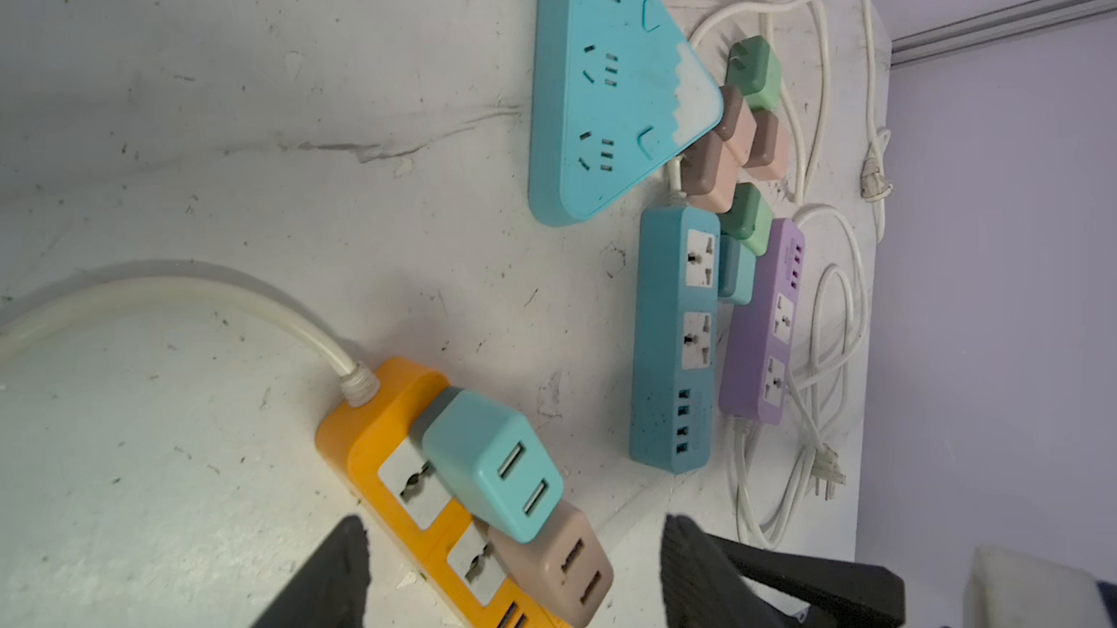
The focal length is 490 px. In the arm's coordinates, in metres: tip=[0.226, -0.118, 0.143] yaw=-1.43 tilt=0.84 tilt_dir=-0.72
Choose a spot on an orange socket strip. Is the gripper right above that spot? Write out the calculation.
Orange socket strip: at (368, 446)
Spot straight below the gripper: (304, 417)
Gap right in the picture ≈ 0.012 m
Gap up in the picture ≈ -0.006 m
Picture right, in the arm's axes = (cos(yaw), sin(yaw)) = (cos(-1.43), sin(-1.43)) = (0.140, -0.990)
Picture up, in the arm's axes = (-sin(yaw), cos(yaw)) = (0.990, 0.140)
Move = gap right × picture right + gap up × picture up = 0.012 × (0.140, -0.990) + (-0.006) × (0.990, 0.140) = (-0.004, -0.013) m
Goal = tip + move = (0.226, -0.118) + (-0.004, -0.013) = (0.222, -0.131) m
Length of the move = √((-0.004)² + (-0.013)²) = 0.014 m
Lined up (within 0.02 m)? 0.014 < 0.02, so yes
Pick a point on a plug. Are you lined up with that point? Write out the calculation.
Plug: at (562, 568)
Spot straight below the gripper: (304, 417)
Gap right in the picture ≈ 0.070 m
Gap up in the picture ≈ -0.050 m
Picture right, in the arm's axes = (cos(yaw), sin(yaw)) = (cos(-1.43), sin(-1.43)) = (0.140, -0.990)
Picture up, in the arm's axes = (-sin(yaw), cos(yaw)) = (0.990, 0.140)
Move = gap right × picture right + gap up × picture up = 0.070 × (0.140, -0.990) + (-0.050) × (0.990, 0.140) = (-0.040, -0.076) m
Goal = tip + move = (0.226, -0.118) + (-0.040, -0.076) = (0.186, -0.194) m
Length of the move = √((-0.040)² + (-0.076)²) = 0.086 m
Lined up (within 0.02 m)? 0.086 ≥ 0.02, so no
